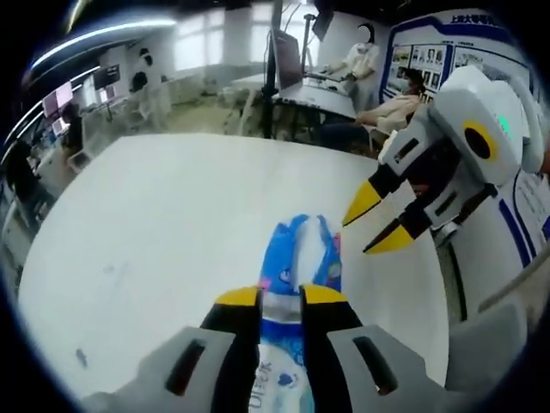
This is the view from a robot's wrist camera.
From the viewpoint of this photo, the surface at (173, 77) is 8.8 feet away.
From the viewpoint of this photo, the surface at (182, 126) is 7.9 feet away.
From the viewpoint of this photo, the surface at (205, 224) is 0.9 feet away.
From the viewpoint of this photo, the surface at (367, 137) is 4.0 feet away.
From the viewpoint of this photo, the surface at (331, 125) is 4.2 feet away.
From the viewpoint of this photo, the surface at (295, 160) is 1.4 feet away.
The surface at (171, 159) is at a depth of 1.4 feet.
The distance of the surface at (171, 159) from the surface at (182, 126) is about 8.7 feet.
